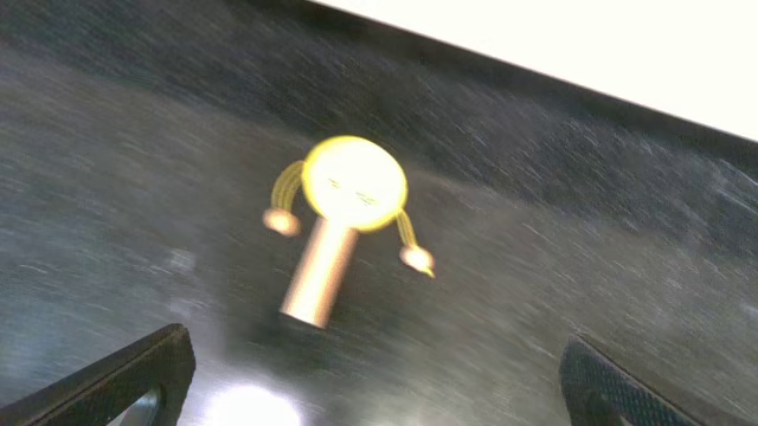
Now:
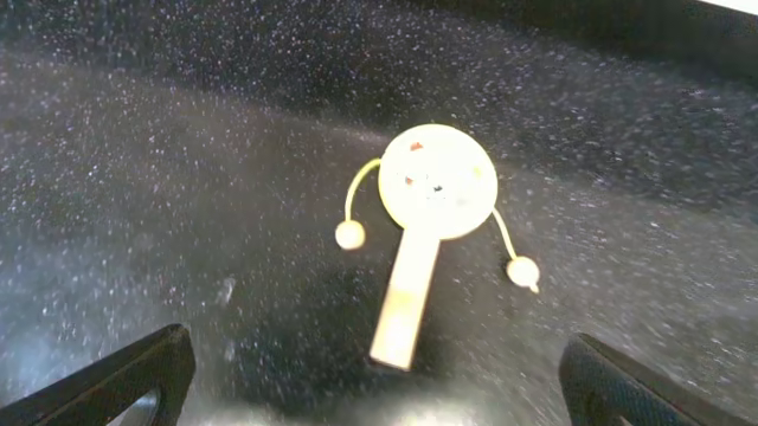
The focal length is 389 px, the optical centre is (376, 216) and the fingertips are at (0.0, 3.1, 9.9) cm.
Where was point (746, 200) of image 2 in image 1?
[602, 211]
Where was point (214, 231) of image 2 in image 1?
[172, 211]
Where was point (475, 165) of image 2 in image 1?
[386, 171]
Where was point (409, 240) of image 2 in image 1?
[328, 227]
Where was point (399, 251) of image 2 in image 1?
[320, 236]
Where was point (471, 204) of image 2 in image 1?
[382, 204]
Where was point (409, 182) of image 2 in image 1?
[331, 183]
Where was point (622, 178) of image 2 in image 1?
[508, 189]
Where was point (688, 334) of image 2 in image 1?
[546, 313]
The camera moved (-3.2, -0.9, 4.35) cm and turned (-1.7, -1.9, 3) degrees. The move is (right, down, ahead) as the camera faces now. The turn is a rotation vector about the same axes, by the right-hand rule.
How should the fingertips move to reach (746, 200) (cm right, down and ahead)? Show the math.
Same point in image 1: (602, 211)
Lens distortion: small
Corrected for the turn = (602, 211) rotated by (1.7, 1.9, -3) degrees = (619, 187)
Disparity in x = 619 - 746 = -127 px
Pixels from centre = 619 - 376 = 243 px
Depth = (focal length * move right - pixels from centre * move ahead) / disparity = (389 * (-3.2) - 243 * 4.35) / (-127) = (-1244.8 - 1057.05) / (-127) = -2301.85 / (-127) = 18.1 cm
Right of the camera: about 17.4 cm
Down from the camera: about -0.8 cm
From the fingertips = (right, down, depth) - fingertips = (17.4, -0.8, 18.1) - (0.0, 3.1, 9.9) = (17.4, -3.9, 8.2) cm
If I closed now, would that point be between the fingertips? no
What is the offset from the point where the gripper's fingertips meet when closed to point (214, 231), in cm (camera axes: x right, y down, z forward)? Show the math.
Same point in image 1: (172, 211)
Lens distortion: small
Corrected for the turn = (172, 211) rotated by (1.7, 1.9, -3) degrees = (188, 210)
Disparity in x = 188 - 214 = -26 px
Pixels from centre = 188 - 376 = -188 px
Depth = (focal length * move right - pixels from centre * move ahead) / disparity = (389 * (-3.2) - (-188) * 4.35) / (-26) = (-1244.8 - (-817.8)) / (-26) = -427 / (-26) = 16.4 cm
Right of the camera = (x - centre x) * depth / focal length = (214 - 376) * 16.4 / 389 = -6.8 cm
Down from the camera = (y - centre y) * depth / focal length = (231 - 216) * 16.4 / 389 = 0.6 cm
From the fingertips = (right, down, depth) - fingertips = (-6.8, 0.6, 16.4) - (0.0, 3.1, 9.9) = (-6.8, -2.5, 6.5) cm
If I closed now, would that point be between the fingertips? no
